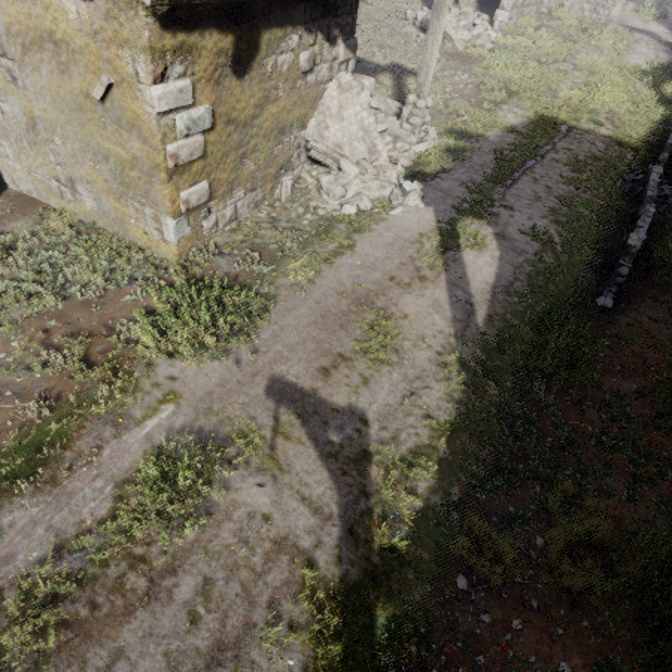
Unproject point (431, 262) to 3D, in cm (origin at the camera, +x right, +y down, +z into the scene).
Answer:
(184, -141, 896)

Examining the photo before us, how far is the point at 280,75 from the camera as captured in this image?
29.1 ft

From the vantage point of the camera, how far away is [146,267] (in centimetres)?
841

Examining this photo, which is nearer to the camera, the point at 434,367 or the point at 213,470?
the point at 213,470

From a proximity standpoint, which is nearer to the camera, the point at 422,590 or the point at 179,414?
the point at 422,590

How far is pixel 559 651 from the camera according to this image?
16.6ft

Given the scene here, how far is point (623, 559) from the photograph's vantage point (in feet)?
18.8

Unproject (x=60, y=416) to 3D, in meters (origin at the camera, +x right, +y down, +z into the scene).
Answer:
(-3.60, 1.04, 6.53)

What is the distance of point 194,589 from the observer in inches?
203

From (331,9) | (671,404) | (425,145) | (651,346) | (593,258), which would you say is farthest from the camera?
(425,145)

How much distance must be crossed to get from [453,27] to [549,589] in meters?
20.9

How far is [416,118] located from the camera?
466 inches

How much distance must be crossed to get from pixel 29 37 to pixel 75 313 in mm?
4231

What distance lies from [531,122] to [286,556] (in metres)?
13.8

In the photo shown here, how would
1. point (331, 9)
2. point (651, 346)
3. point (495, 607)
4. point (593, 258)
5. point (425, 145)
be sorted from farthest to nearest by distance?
1. point (425, 145)
2. point (593, 258)
3. point (331, 9)
4. point (651, 346)
5. point (495, 607)

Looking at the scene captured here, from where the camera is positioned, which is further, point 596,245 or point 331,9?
point 596,245

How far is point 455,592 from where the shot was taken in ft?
17.7

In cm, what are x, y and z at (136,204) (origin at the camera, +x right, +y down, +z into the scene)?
(-343, -229, 833)

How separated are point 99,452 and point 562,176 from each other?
11781 millimetres

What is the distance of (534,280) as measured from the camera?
8936mm

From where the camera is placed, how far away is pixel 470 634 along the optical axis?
202 inches

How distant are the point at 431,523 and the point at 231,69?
7.48 metres

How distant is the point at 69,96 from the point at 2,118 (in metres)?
2.32
